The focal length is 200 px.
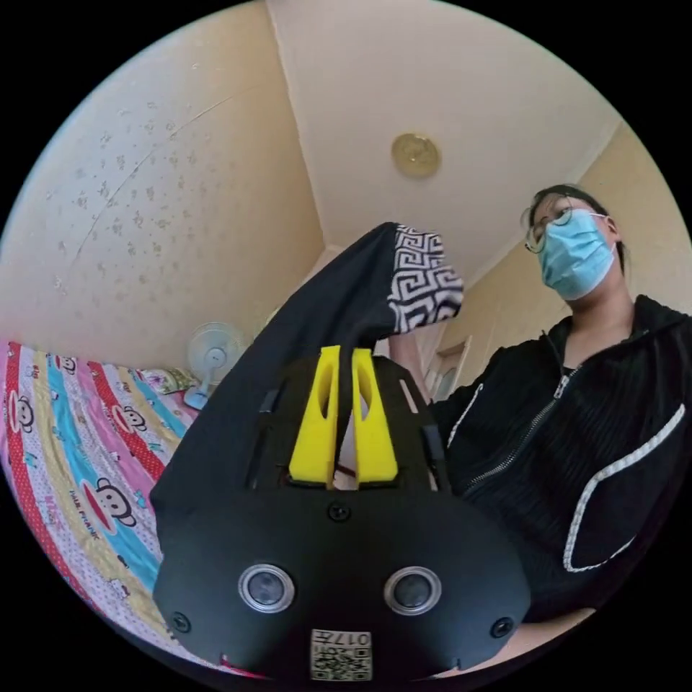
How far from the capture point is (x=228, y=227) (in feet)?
3.918

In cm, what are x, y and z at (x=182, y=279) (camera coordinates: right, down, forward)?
(-112.4, -50.3, 104.3)

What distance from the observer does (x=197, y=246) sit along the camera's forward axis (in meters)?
1.036

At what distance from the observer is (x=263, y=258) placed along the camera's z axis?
175.3cm

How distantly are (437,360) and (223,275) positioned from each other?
265.9 centimetres

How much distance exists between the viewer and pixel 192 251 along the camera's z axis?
101.9 cm

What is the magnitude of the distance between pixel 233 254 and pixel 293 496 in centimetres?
183.2

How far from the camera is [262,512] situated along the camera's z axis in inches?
1.76

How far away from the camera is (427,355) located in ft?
8.660

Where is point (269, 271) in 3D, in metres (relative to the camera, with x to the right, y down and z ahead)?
(-0.831, -0.864, 1.941)

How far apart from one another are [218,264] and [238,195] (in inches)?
21.88

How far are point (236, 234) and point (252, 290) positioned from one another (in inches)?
24.21

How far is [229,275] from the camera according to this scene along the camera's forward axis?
1.454 metres

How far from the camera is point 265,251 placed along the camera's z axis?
173.2cm

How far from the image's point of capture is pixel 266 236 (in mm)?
1637

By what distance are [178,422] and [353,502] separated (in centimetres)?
121.3

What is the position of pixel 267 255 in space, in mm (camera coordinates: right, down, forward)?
(-808, -966, 1772)

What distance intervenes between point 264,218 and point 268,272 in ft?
1.867
